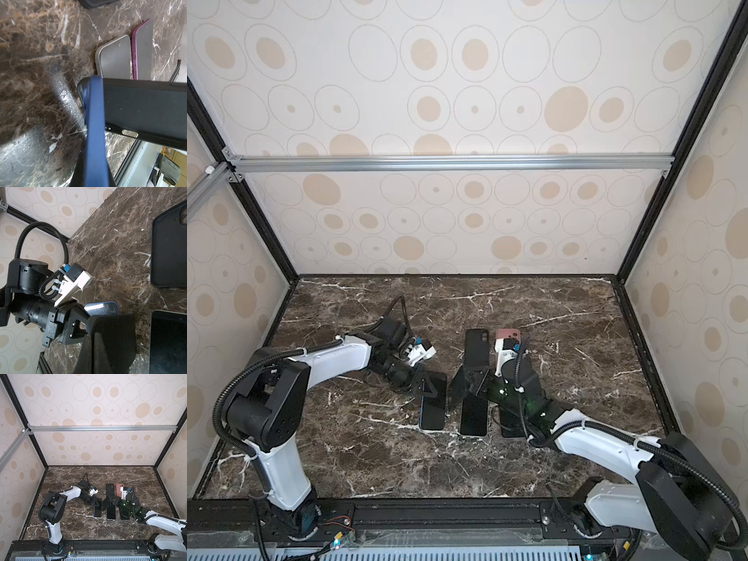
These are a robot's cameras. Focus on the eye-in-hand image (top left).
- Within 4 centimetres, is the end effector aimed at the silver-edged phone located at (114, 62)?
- No.
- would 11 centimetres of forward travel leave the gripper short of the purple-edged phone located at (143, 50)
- Yes.
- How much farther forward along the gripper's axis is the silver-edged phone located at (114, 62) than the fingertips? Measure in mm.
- Roughly 93 millimetres.
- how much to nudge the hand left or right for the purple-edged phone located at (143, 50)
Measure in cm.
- Right 9.8 centimetres.
